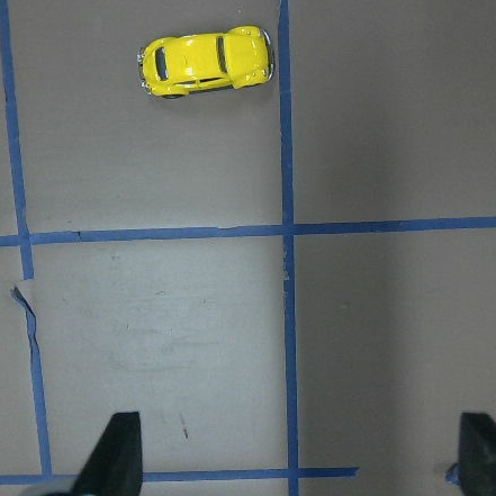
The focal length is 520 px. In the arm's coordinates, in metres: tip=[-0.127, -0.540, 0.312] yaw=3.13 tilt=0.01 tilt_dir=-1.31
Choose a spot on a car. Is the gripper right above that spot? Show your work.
Car: pixel (234, 59)
Spot straight below the gripper: (273, 265)
Error right in the picture ≈ -0.029 m
Error up in the picture ≈ 0.177 m
Picture right, in the arm's axes = (cos(yaw), sin(yaw)) = (cos(3.13), sin(3.13)) = (-1.000, 0.012)
Picture up, in the arm's axes = (-sin(yaw), cos(yaw)) = (-0.012, -1.000)
Move = error right × picture right + error up × picture up = -0.029 × (-1.000, 0.012) + 0.177 × (-0.012, -1.000) = (0.027, -0.177) m
New position = tip + move = (-0.127, -0.540) + (0.027, -0.177) = (-0.100, -0.717) m
Length of the move = √(0.027² + (-0.177)²) = 0.179 m
Lined up (within 0.02 m)? 0.179 ≥ 0.02, so no
